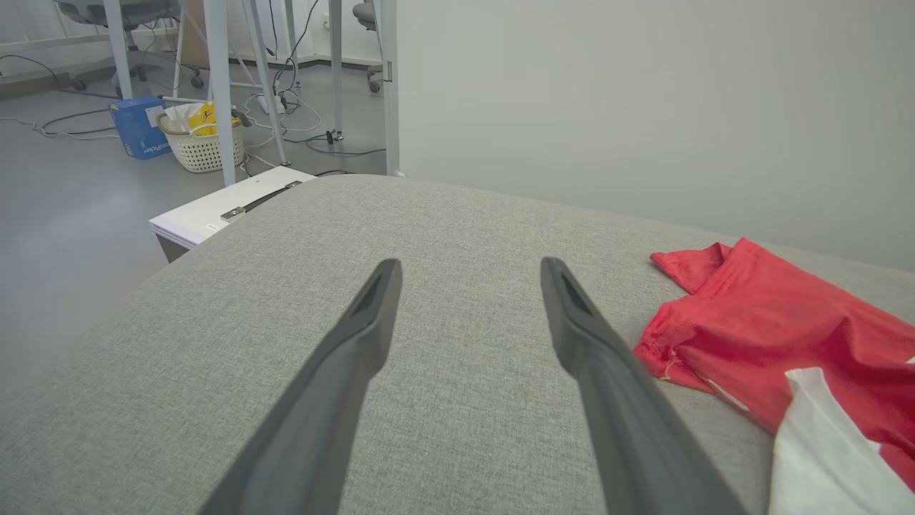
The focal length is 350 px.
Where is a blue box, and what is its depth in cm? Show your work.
Position in the image: (134, 113)
Edges: (135, 98), (147, 158)
Apparent span = √((147 − 135)² + (158 − 98)²) = 61 px
True span ≈ 22.1 cm
Distance from the camera = focal length × true span ÷ apparent span = 350 × 22.1 ÷ 61 = 126.8 cm
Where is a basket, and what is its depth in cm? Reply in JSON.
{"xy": [195, 149], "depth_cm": 119.1}
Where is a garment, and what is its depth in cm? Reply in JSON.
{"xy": [763, 322], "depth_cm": 21.7}
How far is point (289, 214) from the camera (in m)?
0.374
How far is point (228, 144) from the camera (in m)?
0.990
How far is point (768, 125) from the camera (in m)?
0.510
